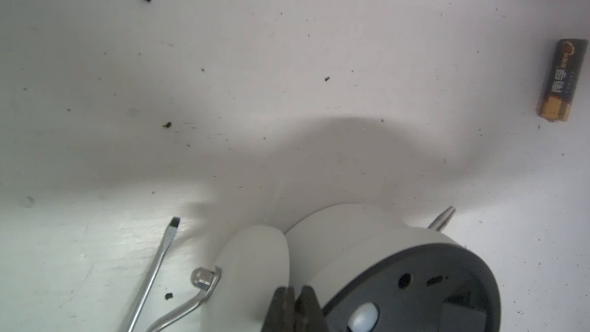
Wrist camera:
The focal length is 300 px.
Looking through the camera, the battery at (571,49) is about 7.4 inches away.
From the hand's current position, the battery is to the right.
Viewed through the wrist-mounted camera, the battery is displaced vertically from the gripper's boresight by 1.8 inches up.
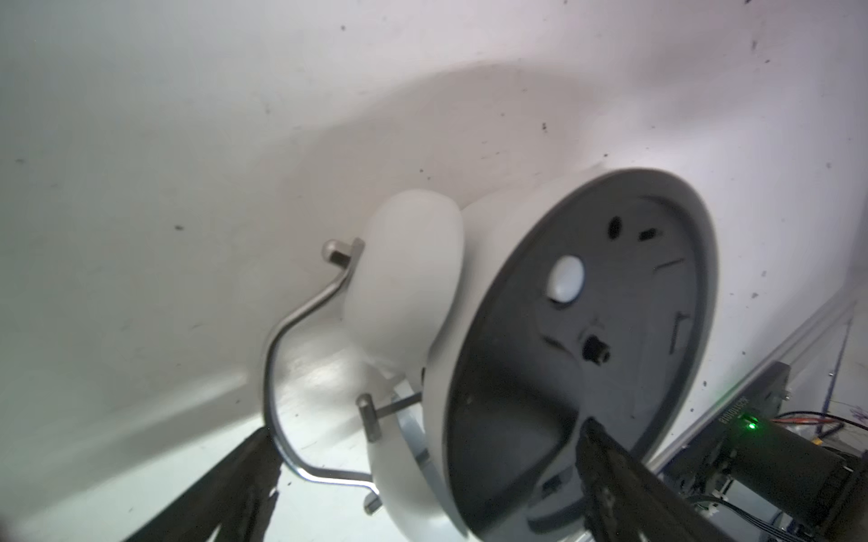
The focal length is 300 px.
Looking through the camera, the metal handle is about 4.9 inches away.
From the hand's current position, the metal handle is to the left.
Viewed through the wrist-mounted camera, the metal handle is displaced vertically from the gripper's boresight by 1.6 inches down.
